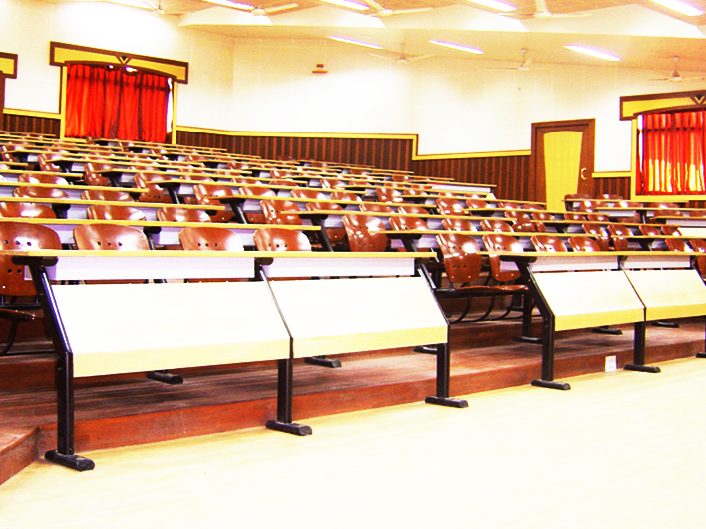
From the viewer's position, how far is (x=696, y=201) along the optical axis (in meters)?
10.2

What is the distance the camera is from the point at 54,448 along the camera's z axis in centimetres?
221

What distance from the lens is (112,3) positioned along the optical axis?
11.5 meters

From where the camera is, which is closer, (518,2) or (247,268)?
(247,268)

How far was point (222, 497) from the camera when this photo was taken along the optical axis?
191 cm

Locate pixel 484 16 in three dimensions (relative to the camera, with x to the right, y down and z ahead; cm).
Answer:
(154, -292, 935)

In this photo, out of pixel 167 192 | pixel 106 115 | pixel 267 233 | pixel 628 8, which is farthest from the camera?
pixel 106 115

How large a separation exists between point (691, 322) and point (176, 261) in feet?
13.7

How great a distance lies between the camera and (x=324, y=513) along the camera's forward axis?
1.82 meters

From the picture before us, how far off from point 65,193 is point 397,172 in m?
7.56

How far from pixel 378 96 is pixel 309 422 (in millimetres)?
10434

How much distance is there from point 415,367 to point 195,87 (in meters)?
9.85

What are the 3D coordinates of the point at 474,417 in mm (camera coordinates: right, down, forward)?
(420, 532, 2776)

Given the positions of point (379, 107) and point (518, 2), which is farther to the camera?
point (379, 107)

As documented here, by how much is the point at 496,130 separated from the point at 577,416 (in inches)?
375

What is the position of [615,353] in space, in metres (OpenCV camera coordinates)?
(1.30, 0.44, 3.94)

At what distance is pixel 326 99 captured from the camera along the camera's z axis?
12.6 m

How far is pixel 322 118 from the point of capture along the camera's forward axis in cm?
1264

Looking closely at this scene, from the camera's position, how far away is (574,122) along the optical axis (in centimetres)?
1107

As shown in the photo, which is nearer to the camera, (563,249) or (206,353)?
(206,353)

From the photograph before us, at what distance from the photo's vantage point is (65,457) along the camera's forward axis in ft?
6.88

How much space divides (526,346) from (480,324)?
0.90ft

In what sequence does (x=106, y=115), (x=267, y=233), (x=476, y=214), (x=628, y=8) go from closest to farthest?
(x=267, y=233)
(x=476, y=214)
(x=628, y=8)
(x=106, y=115)
